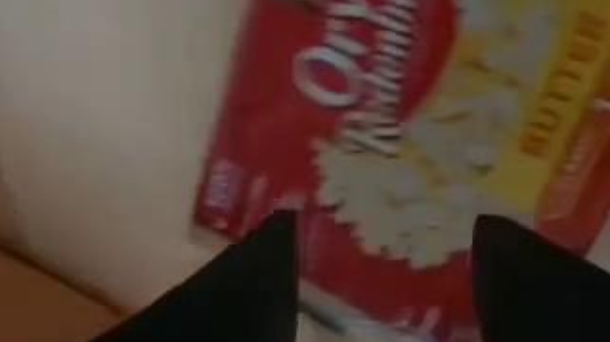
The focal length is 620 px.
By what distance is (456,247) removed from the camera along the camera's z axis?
0.15 metres

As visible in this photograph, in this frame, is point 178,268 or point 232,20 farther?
point 178,268

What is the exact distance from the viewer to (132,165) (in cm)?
18.7

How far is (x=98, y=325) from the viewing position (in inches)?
7.95

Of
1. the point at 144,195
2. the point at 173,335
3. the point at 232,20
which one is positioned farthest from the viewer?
the point at 144,195

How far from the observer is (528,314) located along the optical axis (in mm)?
81

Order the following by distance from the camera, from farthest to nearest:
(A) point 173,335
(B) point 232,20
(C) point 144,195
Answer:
(C) point 144,195 → (B) point 232,20 → (A) point 173,335

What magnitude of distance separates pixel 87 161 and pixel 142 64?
0.04 meters

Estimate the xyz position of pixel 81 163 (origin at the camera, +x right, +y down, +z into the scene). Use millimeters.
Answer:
(-69, -3, 195)

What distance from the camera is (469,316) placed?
15.5 cm

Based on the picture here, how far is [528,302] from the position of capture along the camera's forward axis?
0.08 meters

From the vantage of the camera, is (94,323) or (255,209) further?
(94,323)

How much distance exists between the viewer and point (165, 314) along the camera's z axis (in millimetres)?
70

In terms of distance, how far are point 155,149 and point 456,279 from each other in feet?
0.30

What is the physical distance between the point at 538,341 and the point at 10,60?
17.4 cm

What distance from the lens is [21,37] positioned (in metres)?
0.19

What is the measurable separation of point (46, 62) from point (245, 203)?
0.249ft

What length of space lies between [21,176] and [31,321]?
4.6 cm

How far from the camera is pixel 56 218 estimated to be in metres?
0.20

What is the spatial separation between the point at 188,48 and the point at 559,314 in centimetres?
12.4

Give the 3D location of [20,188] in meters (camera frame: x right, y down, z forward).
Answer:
(-0.093, 0.005, 0.207)

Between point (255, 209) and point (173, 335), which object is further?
point (255, 209)

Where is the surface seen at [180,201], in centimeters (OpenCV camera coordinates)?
(-3.6, 0.9, 18.5)
